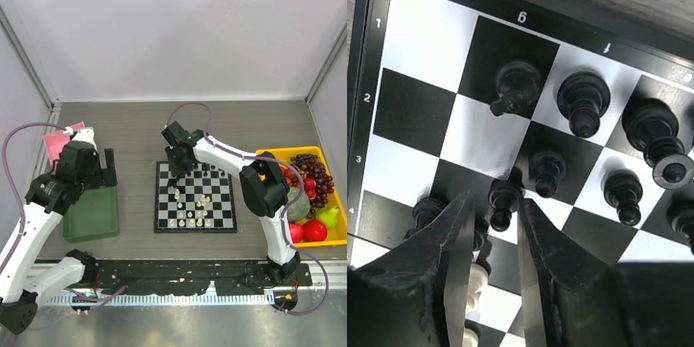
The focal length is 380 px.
additional distance point (470, 7) beyond point (616, 302) = 9.5 cm
additional distance the black pawn at (502, 197) beyond point (609, 50) = 2.7 cm
point (657, 153) camera range = 12.0 cm
